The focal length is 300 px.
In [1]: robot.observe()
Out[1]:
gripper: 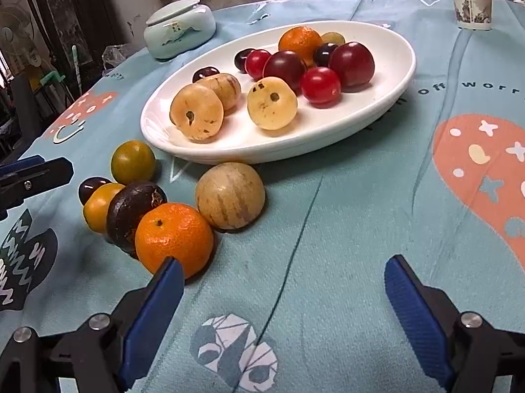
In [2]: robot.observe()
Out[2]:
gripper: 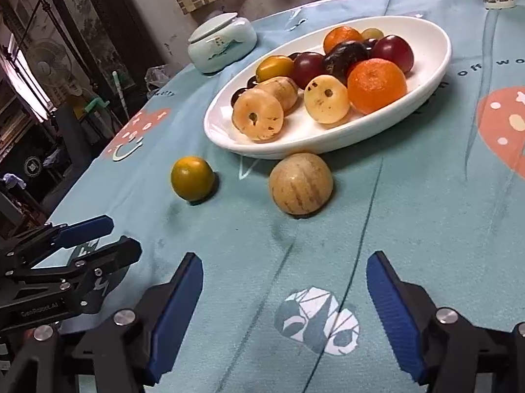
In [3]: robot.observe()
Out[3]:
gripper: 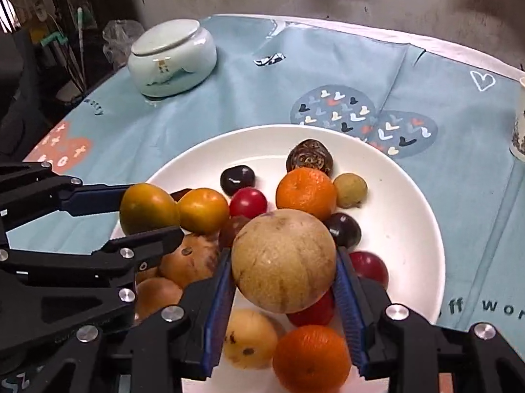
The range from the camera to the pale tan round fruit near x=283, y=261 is 10 centimetres.
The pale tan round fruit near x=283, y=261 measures 4 centimetres across.
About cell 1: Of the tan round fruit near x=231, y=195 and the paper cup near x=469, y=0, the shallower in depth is the tan round fruit.
